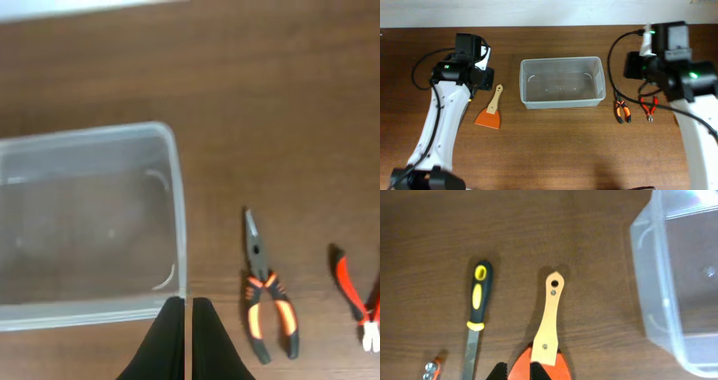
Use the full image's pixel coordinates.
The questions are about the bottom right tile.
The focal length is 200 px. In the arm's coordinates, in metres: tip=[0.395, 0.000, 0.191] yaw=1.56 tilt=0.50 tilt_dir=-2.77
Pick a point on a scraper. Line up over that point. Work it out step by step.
Scraper: at (548, 321)
Spot straight below the gripper: (546, 326)
Error right in the picture: about 0.002 m
Error up in the picture: about 0.006 m
Picture right, in the arm's axes = (cos(yaw), sin(yaw)) = (cos(1.56), sin(1.56)) = (0.011, 1.000)
Picture up, in the arm's axes = (-sin(yaw), cos(yaw)) = (-1.000, 0.011)
Move = error right * picture right + error up * picture up = 0.002 * (0.011, 1.000) + 0.006 * (-1.000, 0.011) = (-0.006, 0.002) m
Target = tip + move = (0.395, 0.000) + (-0.006, 0.002) = (0.389, 0.002) m
Length of the move = sqrt((-0.006)^2 + 0.002^2) = 0.006 m
Lined up to begin with (within 0.02 m)? 0.006 < 0.02, so yes
